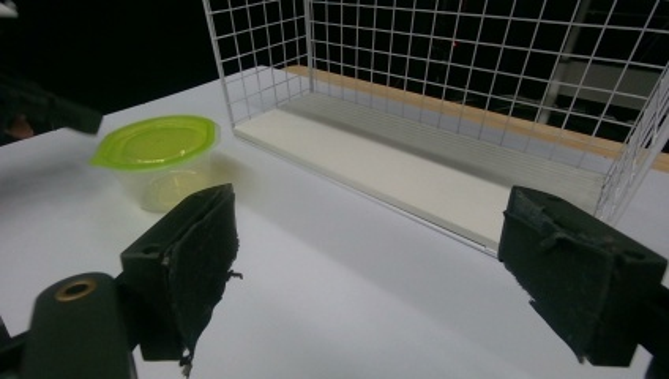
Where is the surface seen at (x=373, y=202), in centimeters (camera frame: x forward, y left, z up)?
(33.5, -3.8, -1.3)

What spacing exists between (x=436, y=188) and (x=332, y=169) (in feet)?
0.350

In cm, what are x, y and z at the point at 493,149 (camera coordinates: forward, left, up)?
(38.3, -17.8, 4.5)

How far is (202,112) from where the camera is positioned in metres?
0.516

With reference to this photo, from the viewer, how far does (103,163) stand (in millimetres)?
286

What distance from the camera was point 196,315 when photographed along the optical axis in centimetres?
7.5

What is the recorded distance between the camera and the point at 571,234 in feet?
0.229

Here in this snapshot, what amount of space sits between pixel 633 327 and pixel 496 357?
17.1 centimetres

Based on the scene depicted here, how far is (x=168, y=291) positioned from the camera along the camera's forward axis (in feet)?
0.213

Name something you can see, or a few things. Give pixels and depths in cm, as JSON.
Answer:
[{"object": "container", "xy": [160, 163], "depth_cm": 28.7}]

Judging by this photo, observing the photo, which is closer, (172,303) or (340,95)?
(172,303)

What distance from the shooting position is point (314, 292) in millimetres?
252

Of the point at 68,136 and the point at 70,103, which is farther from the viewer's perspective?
the point at 68,136

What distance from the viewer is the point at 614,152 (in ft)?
1.281

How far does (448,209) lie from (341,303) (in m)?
0.130

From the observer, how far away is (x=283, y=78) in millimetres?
626

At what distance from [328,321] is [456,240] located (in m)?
0.130

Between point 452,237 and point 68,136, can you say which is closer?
point 452,237
